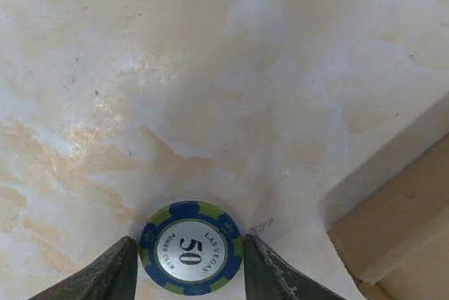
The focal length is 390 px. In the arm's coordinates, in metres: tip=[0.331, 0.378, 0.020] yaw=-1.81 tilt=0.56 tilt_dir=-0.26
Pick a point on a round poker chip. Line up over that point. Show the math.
Round poker chip: at (191, 239)
Spot straight below the gripper: (190, 243)
Error right in the image ≈ 0.000 m
Error up in the image ≈ 0.004 m
Image right, in the arm's axes = (cos(yaw), sin(yaw)) = (cos(-1.81), sin(-1.81)) = (-0.237, -0.972)
Image up, in the arm's axes = (-sin(yaw), cos(yaw)) = (0.972, -0.237)
Move = error right × image right + error up × image up = 0.000 × (-0.237, -0.972) + 0.004 × (0.972, -0.237) = (0.004, -0.001) m
Target = tip + move = (0.331, 0.378) + (0.004, -0.001) = (0.335, 0.377) m
Distance to move = √(0.004² + (-0.001)²) = 0.004 m
Already lined up (within 0.02 m)? 0.004 < 0.02, so yes
